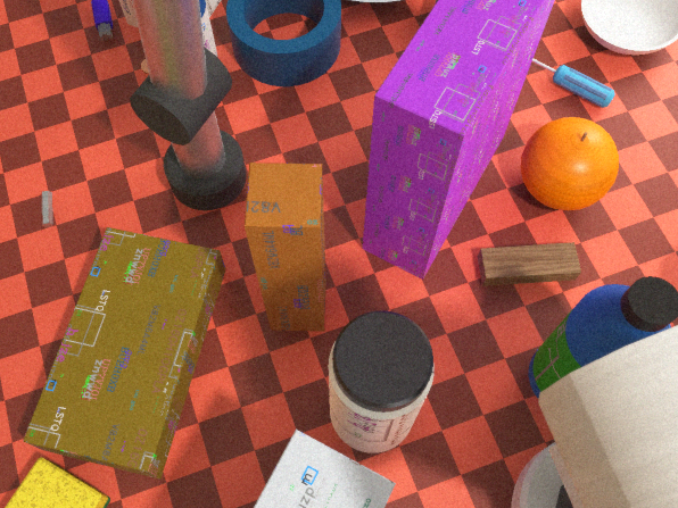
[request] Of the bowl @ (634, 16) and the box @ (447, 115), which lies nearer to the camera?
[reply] box
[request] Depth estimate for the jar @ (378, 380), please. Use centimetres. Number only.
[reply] 43
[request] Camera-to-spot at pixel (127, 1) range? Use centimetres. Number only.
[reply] 69
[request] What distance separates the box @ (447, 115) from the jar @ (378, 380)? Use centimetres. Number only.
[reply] 16
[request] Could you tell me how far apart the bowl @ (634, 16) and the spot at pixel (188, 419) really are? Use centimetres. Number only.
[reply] 57
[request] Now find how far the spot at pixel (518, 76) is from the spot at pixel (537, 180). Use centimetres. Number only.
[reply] 10
